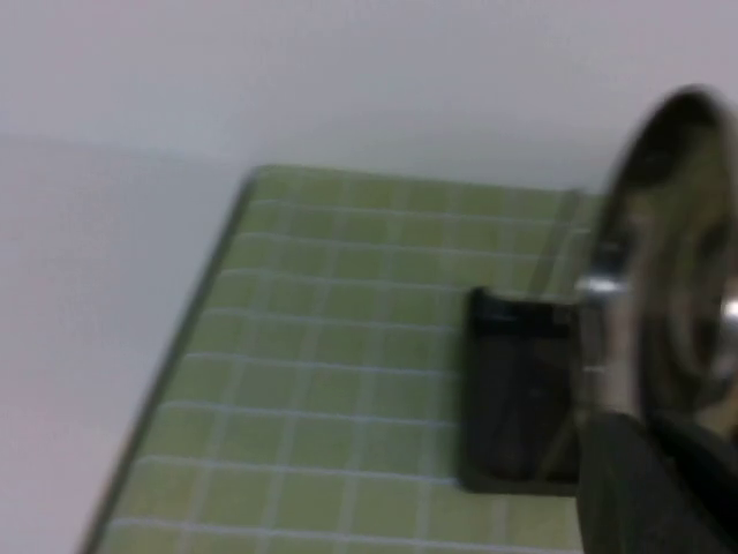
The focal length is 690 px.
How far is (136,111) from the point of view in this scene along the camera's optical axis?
679mm

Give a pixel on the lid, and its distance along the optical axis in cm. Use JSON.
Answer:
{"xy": [680, 253], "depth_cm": 42.7}

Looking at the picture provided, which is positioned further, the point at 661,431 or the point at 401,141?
the point at 401,141

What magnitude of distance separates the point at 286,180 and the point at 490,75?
22.0 centimetres

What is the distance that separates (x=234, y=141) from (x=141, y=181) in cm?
9.9

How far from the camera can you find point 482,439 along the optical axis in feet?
1.641

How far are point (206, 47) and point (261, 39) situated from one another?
52mm

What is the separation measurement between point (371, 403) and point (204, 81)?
13.22 inches

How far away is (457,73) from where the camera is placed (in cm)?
58.9

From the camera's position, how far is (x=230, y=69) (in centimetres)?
62.4

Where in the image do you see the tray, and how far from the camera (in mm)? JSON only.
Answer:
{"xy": [519, 394], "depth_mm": 526}

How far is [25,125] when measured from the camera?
711 millimetres

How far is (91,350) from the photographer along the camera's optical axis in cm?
54.7

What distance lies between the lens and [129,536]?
45.0 cm

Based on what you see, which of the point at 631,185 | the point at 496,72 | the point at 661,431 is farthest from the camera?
the point at 496,72

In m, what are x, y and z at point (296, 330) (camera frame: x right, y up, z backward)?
(-0.055, -0.036, -0.563)

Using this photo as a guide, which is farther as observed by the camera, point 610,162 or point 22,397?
point 610,162

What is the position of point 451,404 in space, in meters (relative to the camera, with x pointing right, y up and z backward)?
(0.065, -0.088, -0.519)

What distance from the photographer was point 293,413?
51.2 centimetres
